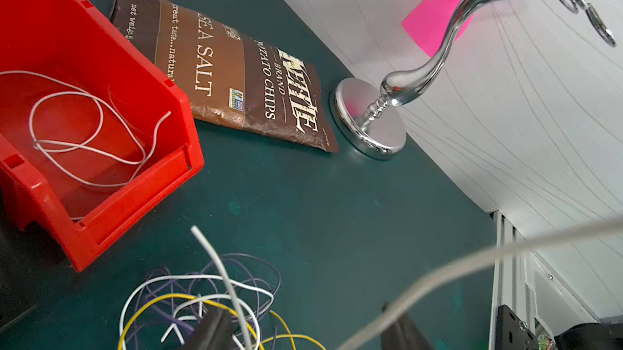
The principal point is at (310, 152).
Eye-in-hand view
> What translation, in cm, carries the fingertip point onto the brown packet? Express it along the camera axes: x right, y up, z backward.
(-6.7, 11.6, -28.8)
